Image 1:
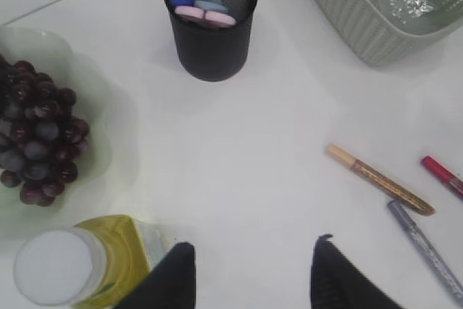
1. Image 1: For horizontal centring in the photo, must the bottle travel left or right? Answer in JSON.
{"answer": "right"}
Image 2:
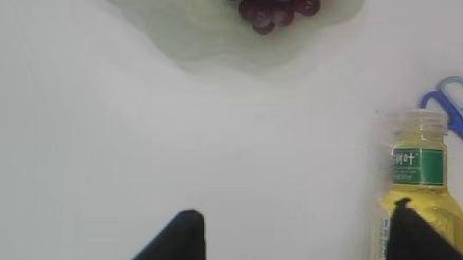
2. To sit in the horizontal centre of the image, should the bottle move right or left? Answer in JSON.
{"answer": "left"}
